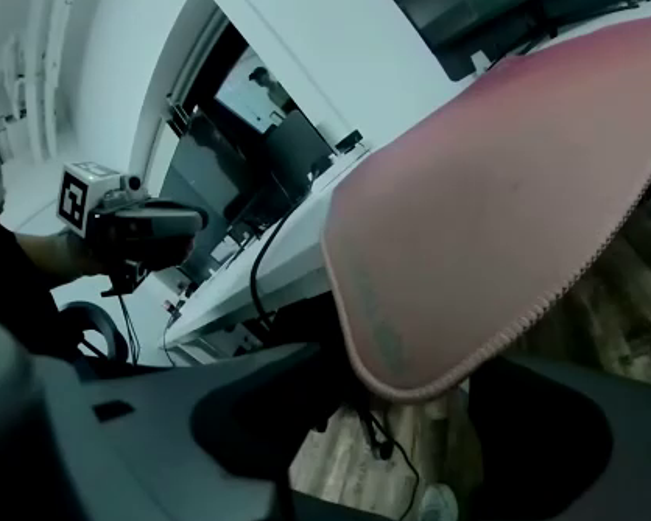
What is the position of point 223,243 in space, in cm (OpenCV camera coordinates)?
(-56.7, -8.6, 132.4)

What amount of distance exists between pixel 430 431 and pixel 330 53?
4.295 ft

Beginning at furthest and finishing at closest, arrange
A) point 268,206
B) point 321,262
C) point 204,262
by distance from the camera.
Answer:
point 204,262 → point 268,206 → point 321,262

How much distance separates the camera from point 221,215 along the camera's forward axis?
37.84 inches

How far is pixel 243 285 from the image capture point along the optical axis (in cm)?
33.9

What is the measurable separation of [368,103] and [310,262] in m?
0.704

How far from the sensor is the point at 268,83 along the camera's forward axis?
1.015 meters

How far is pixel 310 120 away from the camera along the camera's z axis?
0.785 meters

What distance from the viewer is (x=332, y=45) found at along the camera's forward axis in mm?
599

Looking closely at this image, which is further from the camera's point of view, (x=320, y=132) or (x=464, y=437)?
(x=320, y=132)

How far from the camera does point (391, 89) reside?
2.012 ft

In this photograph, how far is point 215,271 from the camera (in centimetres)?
167.1

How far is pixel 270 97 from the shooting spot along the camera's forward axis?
1.072 m

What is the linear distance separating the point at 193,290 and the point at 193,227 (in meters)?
1.084

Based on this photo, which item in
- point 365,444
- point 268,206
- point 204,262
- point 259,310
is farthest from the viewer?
point 204,262

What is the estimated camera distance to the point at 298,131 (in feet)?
2.472

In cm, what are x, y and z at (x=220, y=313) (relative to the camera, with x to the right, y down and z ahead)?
(-18.7, 9.4, 42.2)

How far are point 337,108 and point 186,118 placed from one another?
1.113m

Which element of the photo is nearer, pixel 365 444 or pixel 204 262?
pixel 365 444

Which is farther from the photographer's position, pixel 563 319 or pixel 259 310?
pixel 563 319

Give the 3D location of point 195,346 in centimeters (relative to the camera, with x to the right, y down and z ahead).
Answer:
(-63.9, 41.4, 112.3)

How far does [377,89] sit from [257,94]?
77.4cm

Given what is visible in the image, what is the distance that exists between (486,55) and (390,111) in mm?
348
